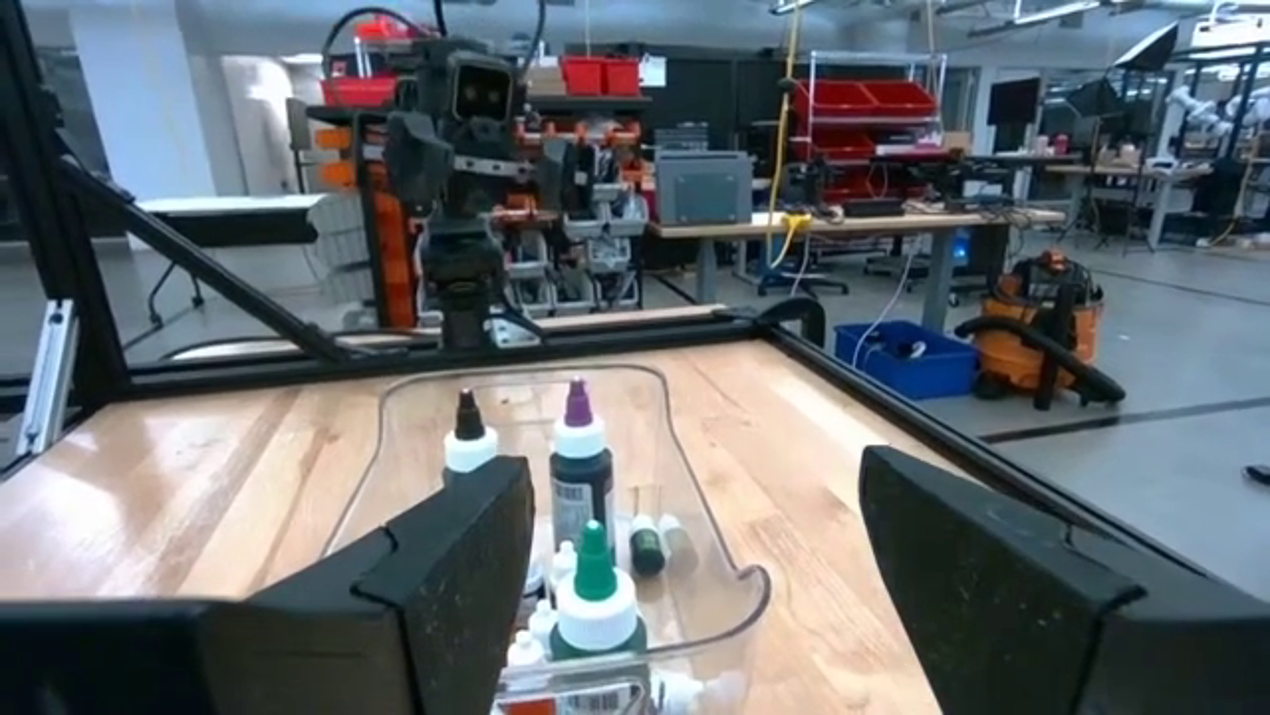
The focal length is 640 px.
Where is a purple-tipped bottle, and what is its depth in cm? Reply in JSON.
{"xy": [580, 447], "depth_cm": 28.2}
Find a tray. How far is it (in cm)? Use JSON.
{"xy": [703, 602], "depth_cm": 35.7}
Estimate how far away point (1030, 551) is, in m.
0.069
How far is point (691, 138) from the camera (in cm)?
331.2
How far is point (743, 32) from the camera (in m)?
4.206
